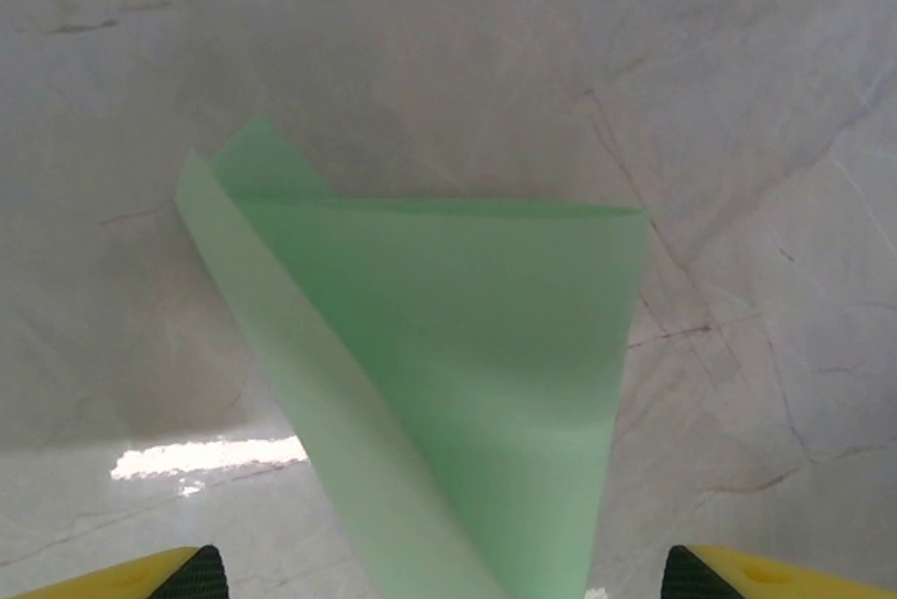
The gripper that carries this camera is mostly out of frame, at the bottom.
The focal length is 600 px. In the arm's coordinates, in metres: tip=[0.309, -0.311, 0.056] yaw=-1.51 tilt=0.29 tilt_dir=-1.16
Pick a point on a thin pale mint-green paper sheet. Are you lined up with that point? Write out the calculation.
Thin pale mint-green paper sheet: pixel (437, 340)
Going straight down, the gripper lands at: (401, 480)
Error right in the image ≈ 0.007 m
Error up in the image ≈ 0.029 m
Image right, in the arm's axes = (cos(yaw), sin(yaw)) = (cos(-1.51), sin(-1.51)) = (0.061, -0.998)
Image up, in the arm's axes = (-sin(yaw), cos(yaw)) = (0.998, 0.061)
Move = error right · image right + error up · image up = 0.007 · (0.061, -0.998) + 0.029 · (0.998, 0.061) = (0.029, -0.005) m
Target = tip + move = (0.309, -0.311) + (0.029, -0.005) = (0.338, -0.316) m
Distance to move = √(0.029² + (-0.005)²) = 0.029 m
Lined up (within 0.02 m)? 0.029 ≥ 0.02, so no
